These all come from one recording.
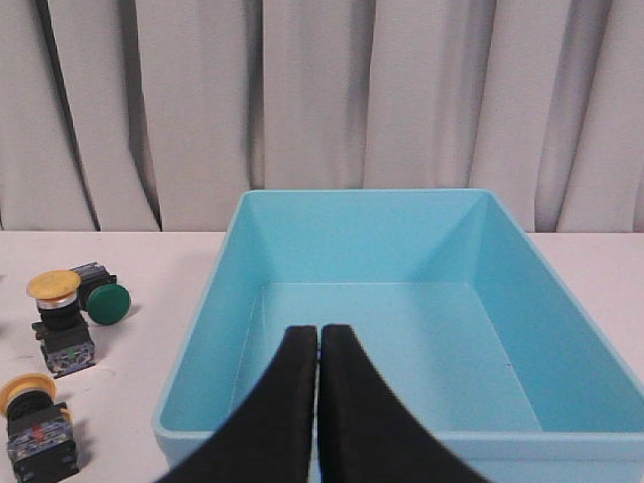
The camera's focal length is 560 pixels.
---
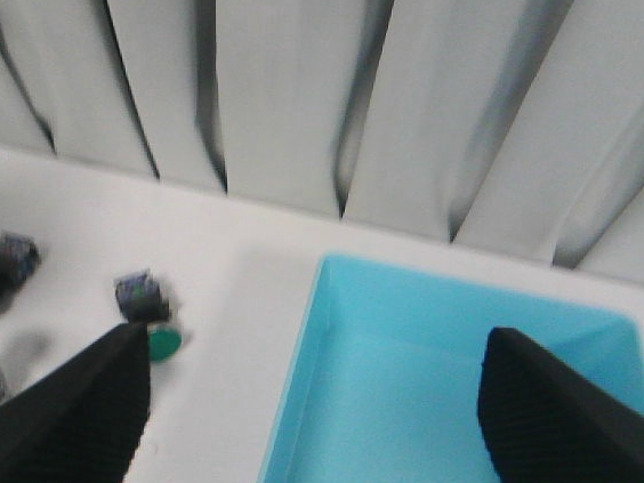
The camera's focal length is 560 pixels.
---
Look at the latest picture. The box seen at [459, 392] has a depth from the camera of 481mm.
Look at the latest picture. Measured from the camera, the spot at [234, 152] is 536mm away.
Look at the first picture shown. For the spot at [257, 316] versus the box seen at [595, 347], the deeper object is the spot at [257, 316].
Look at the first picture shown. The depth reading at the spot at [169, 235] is 680mm.
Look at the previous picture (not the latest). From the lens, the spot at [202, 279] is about 590mm away.
